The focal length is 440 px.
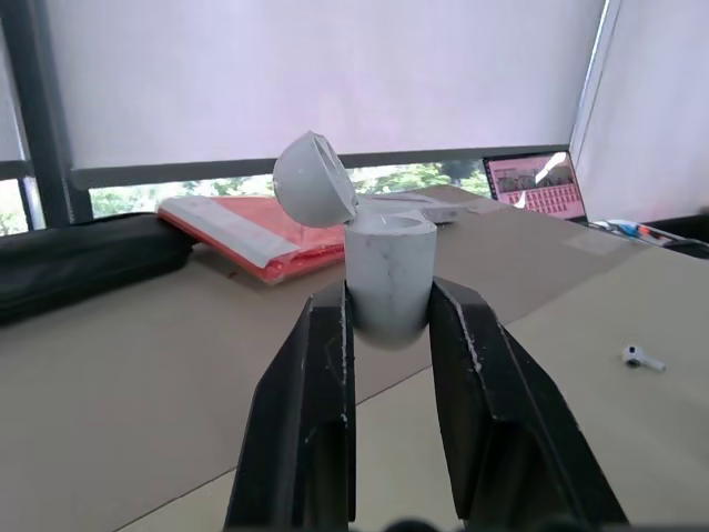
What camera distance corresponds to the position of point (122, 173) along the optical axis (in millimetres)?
619

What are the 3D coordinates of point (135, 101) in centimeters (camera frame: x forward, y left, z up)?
(61.3, 30.8, 23.1)

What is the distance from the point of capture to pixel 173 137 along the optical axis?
651 millimetres

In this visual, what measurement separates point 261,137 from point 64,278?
459 millimetres

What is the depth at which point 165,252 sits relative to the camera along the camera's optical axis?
40.9cm

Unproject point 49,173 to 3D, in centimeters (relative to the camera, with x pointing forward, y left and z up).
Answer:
(59.8, 42.0, 12.7)

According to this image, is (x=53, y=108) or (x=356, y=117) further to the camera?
(x=356, y=117)

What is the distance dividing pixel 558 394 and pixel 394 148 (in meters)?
0.853

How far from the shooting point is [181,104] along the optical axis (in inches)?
25.43

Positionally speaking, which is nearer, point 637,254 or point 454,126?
point 637,254

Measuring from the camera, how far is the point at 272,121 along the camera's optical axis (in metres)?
0.730

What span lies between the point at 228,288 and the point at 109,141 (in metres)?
0.358

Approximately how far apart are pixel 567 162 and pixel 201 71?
2.887ft

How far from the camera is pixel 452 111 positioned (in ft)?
3.064

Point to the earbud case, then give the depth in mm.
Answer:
(387,268), 89 mm

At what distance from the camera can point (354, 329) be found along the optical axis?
0.320 feet

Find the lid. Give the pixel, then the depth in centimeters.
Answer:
(312, 181), 9.2 centimeters

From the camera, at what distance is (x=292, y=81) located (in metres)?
0.732

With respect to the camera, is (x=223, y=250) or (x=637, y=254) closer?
(x=223, y=250)
